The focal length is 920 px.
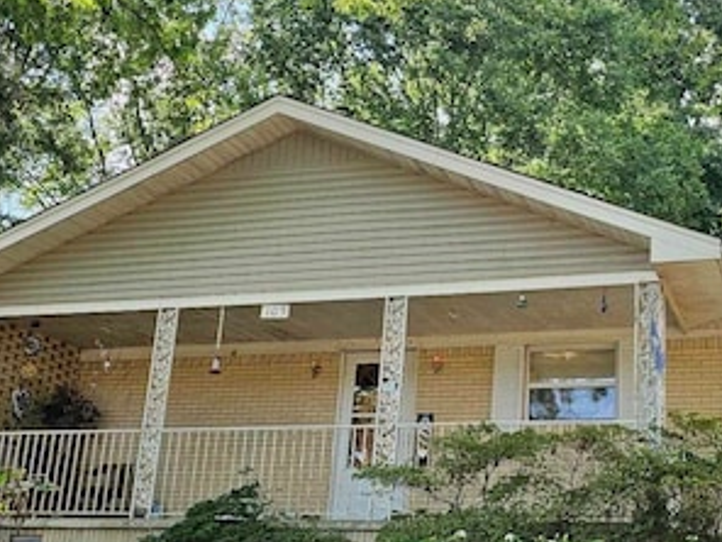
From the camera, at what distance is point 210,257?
1154cm

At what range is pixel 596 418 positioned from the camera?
10.7 m

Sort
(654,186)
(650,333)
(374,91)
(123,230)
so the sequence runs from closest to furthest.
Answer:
(650,333), (123,230), (654,186), (374,91)

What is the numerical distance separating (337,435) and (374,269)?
262 centimetres

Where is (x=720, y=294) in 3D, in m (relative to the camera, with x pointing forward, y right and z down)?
(9.27, 3.79, 0.23)

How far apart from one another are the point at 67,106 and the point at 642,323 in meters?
16.4

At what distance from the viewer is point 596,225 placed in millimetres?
9369

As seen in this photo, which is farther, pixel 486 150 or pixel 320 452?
pixel 486 150

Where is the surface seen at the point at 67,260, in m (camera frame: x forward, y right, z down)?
(12.35, -3.57, -0.10)

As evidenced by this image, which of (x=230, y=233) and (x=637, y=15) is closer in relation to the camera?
(x=230, y=233)

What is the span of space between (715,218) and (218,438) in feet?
48.8

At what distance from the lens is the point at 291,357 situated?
1303cm

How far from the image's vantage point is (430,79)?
24.0m

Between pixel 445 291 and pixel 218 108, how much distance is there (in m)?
14.9

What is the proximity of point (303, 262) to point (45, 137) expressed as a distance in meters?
13.0

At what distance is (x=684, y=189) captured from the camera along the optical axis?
20745 mm

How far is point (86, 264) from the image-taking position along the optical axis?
1223cm

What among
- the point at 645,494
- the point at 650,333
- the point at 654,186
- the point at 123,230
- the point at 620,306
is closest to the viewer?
the point at 645,494

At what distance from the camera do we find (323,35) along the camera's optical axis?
24.4 meters

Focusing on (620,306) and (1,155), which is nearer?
(620,306)

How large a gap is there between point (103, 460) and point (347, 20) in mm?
14962

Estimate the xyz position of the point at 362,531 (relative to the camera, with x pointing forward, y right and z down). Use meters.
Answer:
(9.69, 0.02, 2.74)

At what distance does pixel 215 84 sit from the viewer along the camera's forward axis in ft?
76.7
